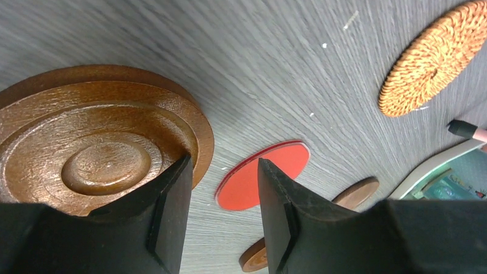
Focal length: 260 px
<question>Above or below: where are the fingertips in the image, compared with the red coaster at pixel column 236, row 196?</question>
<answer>The fingertips appear above the red coaster at pixel column 236, row 196 in the image.</answer>
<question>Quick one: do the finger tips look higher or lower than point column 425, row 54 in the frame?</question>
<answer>In the frame, the finger tips appear lower than point column 425, row 54.</answer>
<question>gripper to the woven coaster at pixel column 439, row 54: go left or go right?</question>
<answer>Pretty sure it's right.</answer>
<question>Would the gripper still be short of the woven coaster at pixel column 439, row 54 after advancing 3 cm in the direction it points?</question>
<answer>yes</answer>
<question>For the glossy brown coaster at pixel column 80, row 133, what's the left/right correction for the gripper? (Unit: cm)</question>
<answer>I'd say 6 cm left.</answer>
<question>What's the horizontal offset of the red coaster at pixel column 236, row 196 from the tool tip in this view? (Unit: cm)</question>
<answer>From here, 1 cm right.</answer>
